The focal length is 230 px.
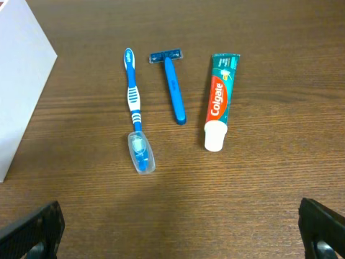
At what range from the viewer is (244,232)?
0.599 ft

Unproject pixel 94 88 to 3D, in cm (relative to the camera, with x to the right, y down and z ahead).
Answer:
(-9.7, -5.1, 28.9)

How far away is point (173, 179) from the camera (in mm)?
212

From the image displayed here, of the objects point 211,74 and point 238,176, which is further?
point 211,74

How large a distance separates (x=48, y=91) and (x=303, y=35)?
347mm

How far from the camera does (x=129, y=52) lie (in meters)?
0.306

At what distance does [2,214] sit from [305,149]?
28.2 centimetres

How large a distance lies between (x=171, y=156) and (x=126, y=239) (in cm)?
8.2

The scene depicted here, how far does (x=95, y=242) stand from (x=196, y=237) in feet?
0.265

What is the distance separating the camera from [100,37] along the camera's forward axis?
1.151ft

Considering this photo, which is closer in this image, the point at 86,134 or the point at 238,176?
the point at 238,176

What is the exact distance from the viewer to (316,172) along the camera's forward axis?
0.674 ft

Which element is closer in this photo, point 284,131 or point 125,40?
point 284,131

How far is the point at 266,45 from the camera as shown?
1.017ft

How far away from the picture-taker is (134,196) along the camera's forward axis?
0.677ft

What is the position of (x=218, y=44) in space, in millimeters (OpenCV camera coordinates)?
(62, -116, 319)

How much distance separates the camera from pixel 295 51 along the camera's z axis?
30.1 centimetres
